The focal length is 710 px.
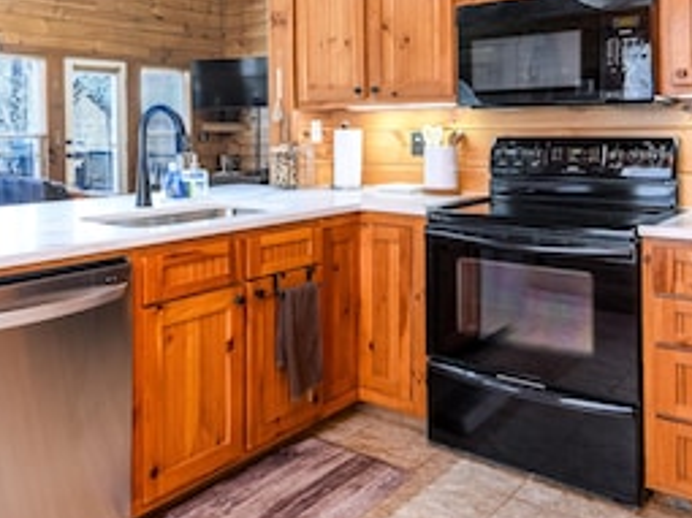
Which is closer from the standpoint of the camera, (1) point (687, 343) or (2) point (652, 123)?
(1) point (687, 343)

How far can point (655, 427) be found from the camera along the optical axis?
254cm

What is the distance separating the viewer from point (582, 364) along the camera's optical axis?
102 inches

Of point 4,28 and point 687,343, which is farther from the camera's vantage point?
point 4,28

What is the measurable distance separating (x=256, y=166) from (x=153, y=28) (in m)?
1.94

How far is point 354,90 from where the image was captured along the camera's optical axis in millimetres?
3433

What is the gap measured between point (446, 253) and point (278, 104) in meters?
1.48

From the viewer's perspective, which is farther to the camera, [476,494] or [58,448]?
[476,494]

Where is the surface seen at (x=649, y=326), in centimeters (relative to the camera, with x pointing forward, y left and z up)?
(248, -98, -19)

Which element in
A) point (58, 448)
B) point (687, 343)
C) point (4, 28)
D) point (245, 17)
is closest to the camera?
point (58, 448)

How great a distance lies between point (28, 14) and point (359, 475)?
561cm

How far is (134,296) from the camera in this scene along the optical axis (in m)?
2.15

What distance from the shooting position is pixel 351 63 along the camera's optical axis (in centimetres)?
342

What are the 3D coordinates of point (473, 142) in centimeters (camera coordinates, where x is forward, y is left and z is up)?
(338, -60, 58)

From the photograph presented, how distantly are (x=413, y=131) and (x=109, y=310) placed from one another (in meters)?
2.00

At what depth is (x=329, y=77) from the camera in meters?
3.52

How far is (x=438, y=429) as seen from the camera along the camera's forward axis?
297 cm

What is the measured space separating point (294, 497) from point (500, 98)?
68.4 inches

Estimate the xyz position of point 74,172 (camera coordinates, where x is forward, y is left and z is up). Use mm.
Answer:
(7097, 2798, 920)

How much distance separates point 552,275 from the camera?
8.46ft

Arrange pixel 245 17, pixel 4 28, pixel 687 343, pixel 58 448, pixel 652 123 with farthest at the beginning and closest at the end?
pixel 245 17 > pixel 4 28 > pixel 652 123 > pixel 687 343 > pixel 58 448

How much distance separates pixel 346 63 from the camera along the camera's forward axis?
3.44 meters

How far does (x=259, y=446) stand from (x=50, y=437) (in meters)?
0.93
